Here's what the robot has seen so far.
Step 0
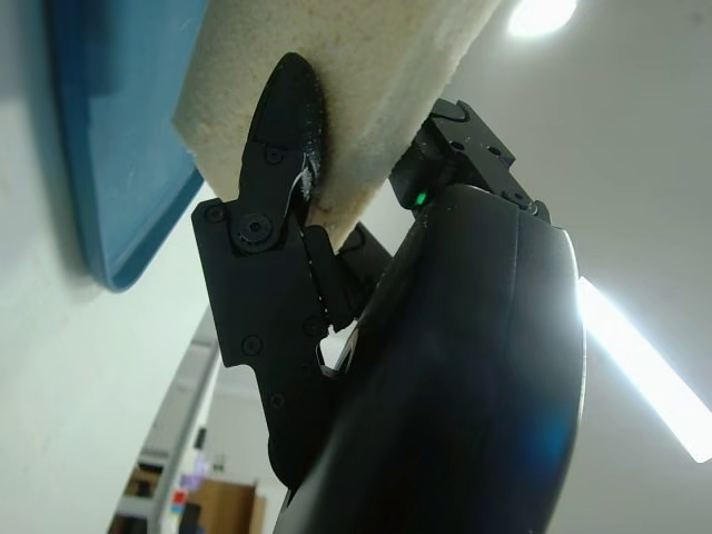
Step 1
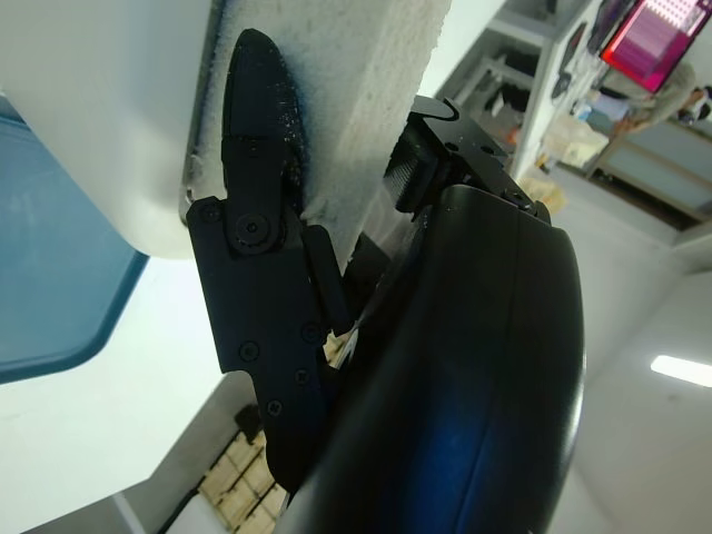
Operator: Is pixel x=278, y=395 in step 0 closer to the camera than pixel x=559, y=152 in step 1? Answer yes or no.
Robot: Yes.
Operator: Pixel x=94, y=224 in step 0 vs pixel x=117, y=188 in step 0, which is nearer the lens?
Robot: pixel x=94, y=224 in step 0
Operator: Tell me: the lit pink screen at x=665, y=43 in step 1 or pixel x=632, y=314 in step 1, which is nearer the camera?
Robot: lit pink screen at x=665, y=43 in step 1
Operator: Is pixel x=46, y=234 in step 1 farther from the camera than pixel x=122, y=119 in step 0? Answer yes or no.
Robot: Yes.
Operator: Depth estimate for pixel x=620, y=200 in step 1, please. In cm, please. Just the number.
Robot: 468.8
